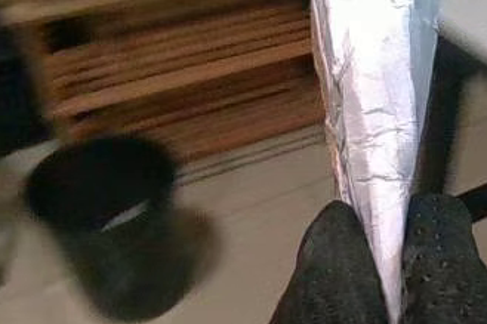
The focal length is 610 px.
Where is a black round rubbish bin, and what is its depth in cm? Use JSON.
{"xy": [126, 241], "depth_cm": 91.1}
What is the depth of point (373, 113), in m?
0.085
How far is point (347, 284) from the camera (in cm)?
7.0
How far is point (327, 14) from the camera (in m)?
0.090
